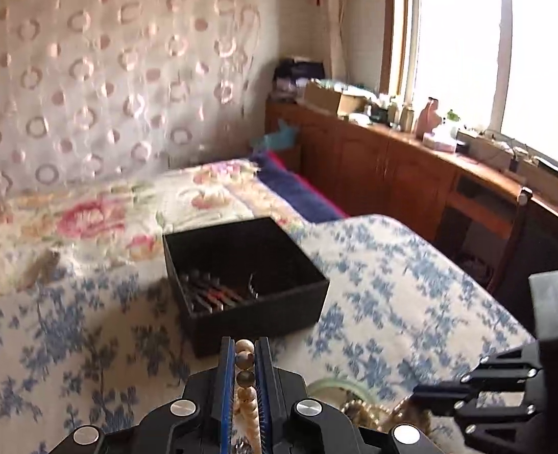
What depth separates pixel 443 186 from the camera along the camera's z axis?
4.156 feet

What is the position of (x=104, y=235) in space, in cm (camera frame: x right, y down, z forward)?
(-56.3, 1.5, 91.2)

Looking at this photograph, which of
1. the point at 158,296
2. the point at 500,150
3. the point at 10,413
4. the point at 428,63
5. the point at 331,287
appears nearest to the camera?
the point at 10,413

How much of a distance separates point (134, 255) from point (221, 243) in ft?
1.91

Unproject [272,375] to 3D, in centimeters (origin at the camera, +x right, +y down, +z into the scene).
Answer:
(-0.1, 4.6, 9.0)

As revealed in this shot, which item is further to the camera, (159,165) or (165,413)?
(159,165)

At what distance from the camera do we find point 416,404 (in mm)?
221

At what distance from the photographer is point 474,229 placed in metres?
1.50

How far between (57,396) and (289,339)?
0.22 m

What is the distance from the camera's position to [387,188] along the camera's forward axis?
1555mm

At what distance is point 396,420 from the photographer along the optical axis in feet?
0.70

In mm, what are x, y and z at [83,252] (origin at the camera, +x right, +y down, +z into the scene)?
(-592, 64, 823)

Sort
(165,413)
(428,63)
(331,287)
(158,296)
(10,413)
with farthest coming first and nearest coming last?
(428,63), (331,287), (158,296), (10,413), (165,413)

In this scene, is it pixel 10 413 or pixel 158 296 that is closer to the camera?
pixel 10 413

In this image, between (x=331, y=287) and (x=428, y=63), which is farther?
(x=428, y=63)

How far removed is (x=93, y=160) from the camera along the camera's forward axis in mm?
1756

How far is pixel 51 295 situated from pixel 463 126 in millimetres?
1925

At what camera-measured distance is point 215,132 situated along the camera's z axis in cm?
213.0

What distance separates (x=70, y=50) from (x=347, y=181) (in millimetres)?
1848

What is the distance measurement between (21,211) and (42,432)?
1.21 meters

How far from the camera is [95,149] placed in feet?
5.69

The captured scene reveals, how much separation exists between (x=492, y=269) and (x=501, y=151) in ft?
2.03

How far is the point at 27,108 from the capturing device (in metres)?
1.34
